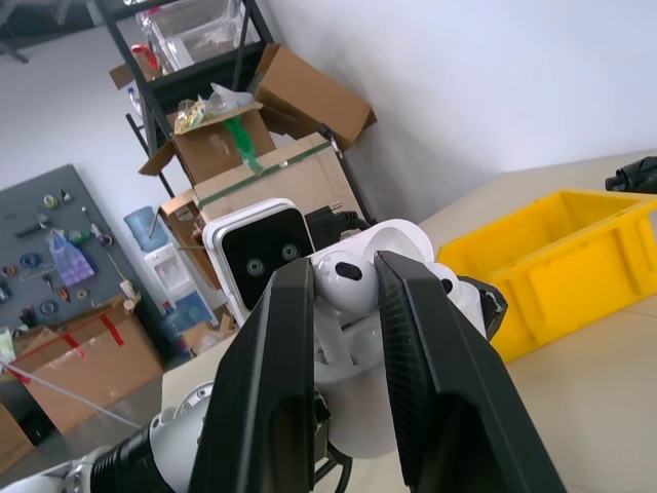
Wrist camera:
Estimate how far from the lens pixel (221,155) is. Estimated at 101.2 centimeters.
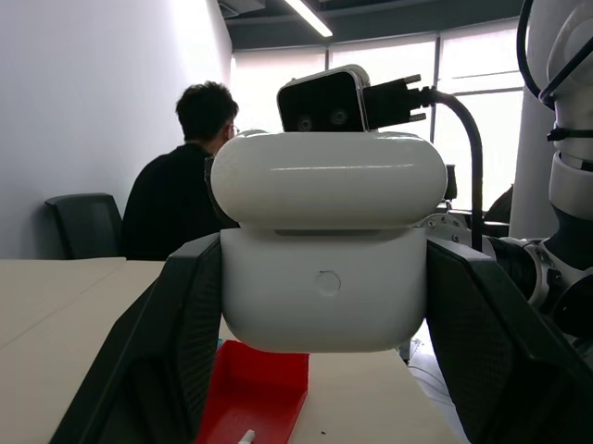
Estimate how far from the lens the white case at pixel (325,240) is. Estimated at 8.8 centimeters.
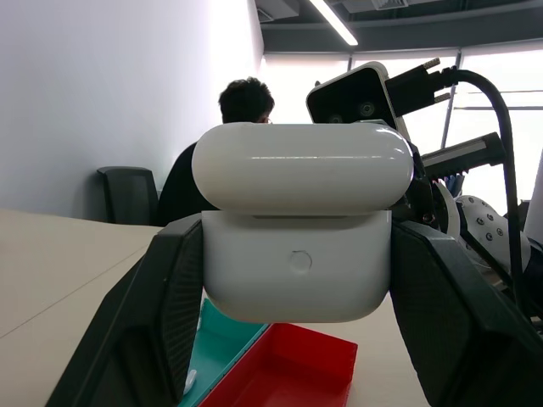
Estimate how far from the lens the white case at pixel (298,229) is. Estimated at 8.7 centimeters.
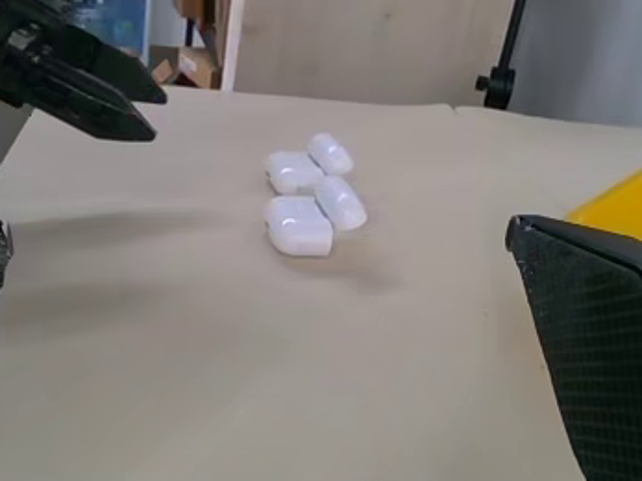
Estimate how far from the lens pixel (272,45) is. Estimated at 102.3 centimeters.
